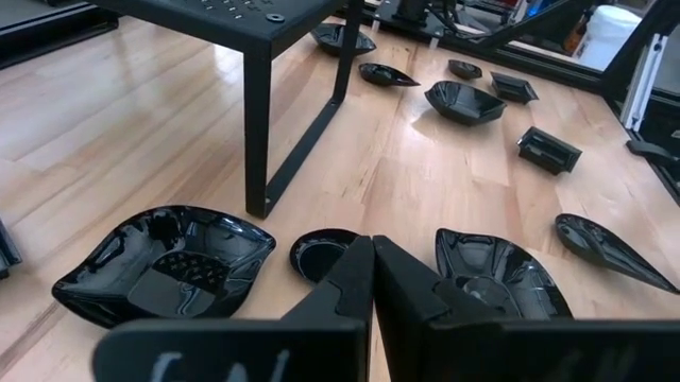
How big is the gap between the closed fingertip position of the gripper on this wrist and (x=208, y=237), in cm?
12.5

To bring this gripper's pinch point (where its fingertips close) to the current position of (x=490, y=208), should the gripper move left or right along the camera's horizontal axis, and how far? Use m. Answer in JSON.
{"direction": "right", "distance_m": 0.127}

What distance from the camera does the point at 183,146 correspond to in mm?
301

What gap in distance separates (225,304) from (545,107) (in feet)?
1.731

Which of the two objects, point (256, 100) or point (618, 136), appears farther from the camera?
point (618, 136)

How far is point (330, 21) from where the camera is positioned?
23.18 inches

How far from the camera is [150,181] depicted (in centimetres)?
26.5

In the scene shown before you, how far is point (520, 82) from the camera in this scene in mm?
515

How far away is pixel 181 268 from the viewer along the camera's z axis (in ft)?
0.650

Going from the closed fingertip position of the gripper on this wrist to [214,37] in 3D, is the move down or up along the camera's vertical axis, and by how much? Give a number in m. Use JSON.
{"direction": "up", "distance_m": 0.094}

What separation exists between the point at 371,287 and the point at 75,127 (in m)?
0.332

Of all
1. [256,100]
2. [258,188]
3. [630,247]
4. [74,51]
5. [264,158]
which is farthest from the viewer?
[74,51]

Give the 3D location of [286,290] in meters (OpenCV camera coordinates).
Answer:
(-0.036, 0.061, 0.221)

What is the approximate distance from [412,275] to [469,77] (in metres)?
0.520

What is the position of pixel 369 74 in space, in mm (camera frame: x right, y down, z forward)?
(35, -159, 453)

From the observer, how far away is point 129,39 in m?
0.424

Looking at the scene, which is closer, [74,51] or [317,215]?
[317,215]

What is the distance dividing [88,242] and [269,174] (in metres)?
0.135

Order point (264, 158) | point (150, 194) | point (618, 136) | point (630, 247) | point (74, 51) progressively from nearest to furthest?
point (264, 158)
point (150, 194)
point (630, 247)
point (74, 51)
point (618, 136)

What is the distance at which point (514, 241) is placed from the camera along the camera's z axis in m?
0.294

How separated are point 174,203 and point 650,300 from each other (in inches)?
15.02

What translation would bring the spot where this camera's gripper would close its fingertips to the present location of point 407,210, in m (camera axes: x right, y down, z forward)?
(0.046, -0.006, 0.187)

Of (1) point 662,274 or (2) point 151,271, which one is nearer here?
(2) point 151,271

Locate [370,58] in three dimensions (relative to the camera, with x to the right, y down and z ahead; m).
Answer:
(0.042, -0.205, 0.516)

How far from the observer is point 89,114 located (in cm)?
31.0

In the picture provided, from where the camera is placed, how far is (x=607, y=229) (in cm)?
30.9

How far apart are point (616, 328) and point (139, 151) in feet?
1.065
